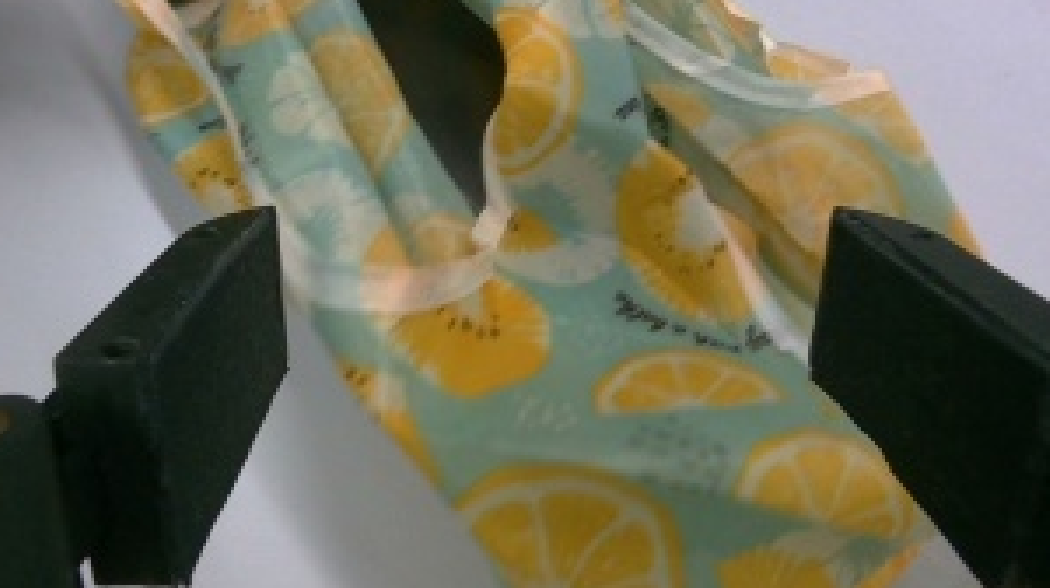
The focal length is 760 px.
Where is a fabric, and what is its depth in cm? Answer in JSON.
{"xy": [565, 327], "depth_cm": 17.6}
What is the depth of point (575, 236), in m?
0.188
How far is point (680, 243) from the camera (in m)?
0.183
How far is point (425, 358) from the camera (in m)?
0.176
